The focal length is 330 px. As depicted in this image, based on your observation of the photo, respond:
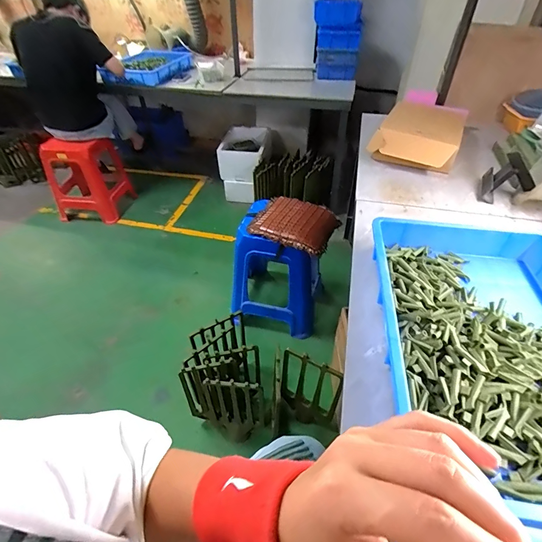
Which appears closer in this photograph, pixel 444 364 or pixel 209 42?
pixel 444 364

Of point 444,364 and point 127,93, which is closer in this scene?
point 444,364

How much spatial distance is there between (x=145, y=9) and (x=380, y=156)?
1626 millimetres

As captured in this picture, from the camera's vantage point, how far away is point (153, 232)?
206.8 cm

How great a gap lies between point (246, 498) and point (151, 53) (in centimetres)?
220.0

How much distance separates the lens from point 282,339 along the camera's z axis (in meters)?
1.495

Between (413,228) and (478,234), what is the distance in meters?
0.141

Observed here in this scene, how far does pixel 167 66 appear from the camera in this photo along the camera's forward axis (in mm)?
1729

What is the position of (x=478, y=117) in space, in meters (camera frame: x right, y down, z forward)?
(0.887, -0.656, 1.426)

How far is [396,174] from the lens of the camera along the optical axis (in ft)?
3.555

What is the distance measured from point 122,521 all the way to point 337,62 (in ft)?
7.065

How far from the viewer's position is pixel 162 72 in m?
1.712

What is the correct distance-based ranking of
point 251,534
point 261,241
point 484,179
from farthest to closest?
point 261,241, point 484,179, point 251,534

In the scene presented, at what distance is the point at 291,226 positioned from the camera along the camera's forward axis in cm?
123.8

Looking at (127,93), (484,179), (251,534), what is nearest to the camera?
(251,534)

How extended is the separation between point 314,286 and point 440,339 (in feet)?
3.310

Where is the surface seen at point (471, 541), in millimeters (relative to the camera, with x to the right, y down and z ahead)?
(79, 106, 131)

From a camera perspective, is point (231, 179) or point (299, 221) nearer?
point (299, 221)

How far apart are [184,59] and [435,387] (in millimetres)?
2025

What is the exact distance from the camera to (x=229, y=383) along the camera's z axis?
3.193 feet

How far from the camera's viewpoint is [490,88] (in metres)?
1.354

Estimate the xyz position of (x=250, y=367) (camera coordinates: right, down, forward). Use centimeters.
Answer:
(-8.2, 39.3, 135.2)

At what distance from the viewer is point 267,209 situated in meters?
1.333
